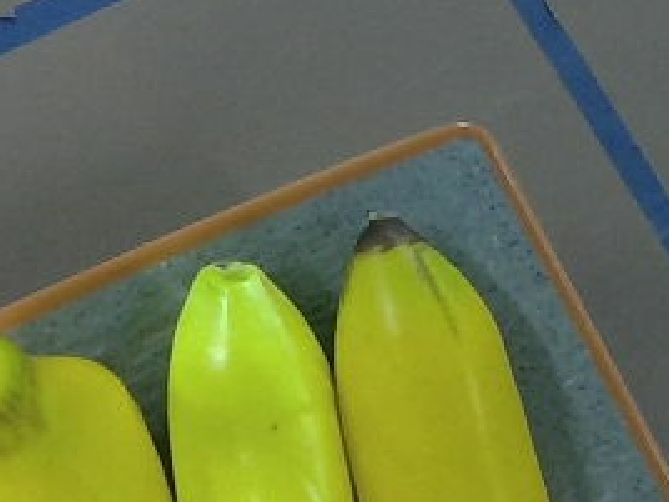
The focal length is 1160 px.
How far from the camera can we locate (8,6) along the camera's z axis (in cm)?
31.1

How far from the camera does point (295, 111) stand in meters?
0.323

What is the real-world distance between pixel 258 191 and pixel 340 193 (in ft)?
0.205

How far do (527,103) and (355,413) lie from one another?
0.454ft

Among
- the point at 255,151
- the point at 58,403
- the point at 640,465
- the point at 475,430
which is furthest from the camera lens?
the point at 255,151

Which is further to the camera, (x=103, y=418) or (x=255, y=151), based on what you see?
(x=255, y=151)

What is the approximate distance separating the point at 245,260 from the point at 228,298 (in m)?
0.021

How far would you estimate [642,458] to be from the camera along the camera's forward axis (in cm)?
26.2

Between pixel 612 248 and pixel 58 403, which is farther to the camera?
pixel 612 248

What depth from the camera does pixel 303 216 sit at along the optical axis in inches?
10.13

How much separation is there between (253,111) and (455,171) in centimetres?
8.0

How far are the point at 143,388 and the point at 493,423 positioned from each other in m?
0.073

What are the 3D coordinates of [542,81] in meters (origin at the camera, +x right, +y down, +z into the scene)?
(0.062, -0.050, 0.339)

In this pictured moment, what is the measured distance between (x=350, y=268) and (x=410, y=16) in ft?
0.379

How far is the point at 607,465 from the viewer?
10.36 inches

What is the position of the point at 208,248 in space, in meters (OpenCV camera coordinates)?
(-0.027, -0.001, 0.253)

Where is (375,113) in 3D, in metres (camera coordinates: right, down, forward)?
(0.012, -0.039, 0.327)

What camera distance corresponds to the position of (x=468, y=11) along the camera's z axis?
33.8 cm

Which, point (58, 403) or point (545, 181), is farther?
point (545, 181)

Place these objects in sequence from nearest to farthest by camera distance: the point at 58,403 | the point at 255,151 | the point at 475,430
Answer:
the point at 58,403, the point at 475,430, the point at 255,151

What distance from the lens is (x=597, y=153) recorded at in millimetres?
339

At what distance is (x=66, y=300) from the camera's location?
24.6cm

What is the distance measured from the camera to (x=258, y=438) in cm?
22.7
